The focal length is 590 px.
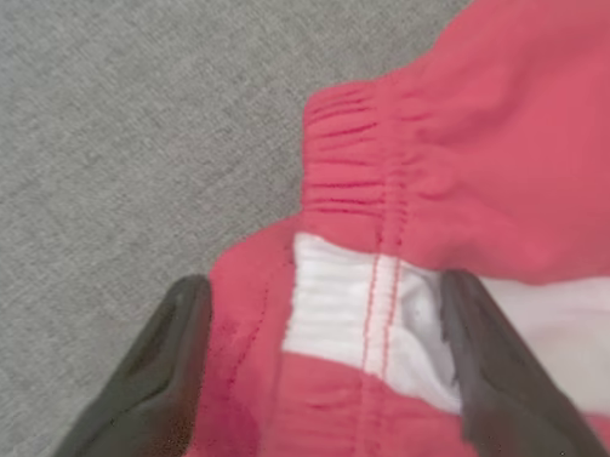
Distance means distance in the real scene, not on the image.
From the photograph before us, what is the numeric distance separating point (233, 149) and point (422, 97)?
6.2cm

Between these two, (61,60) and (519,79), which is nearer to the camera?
(519,79)

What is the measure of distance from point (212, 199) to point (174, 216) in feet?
0.04

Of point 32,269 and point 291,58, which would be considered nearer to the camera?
point 32,269

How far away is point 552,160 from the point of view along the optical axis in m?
0.11

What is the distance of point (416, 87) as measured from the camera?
116 millimetres

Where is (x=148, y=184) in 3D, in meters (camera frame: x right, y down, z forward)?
(-0.041, -0.011, 0.157)

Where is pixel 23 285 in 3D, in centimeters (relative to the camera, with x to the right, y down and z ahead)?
(-6.9, 1.4, 14.8)

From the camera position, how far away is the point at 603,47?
0.12m

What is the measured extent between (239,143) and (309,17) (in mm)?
44

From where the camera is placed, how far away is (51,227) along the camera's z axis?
0.15 m

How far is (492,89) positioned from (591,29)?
0.03m

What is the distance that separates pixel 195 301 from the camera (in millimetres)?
94

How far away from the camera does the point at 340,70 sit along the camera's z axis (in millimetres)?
171

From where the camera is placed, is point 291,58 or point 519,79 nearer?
point 519,79

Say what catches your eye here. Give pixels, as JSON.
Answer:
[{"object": "elastic waistband", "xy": [347, 140]}]

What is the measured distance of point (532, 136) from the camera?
113 mm

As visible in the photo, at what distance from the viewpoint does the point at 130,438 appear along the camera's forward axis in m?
0.07
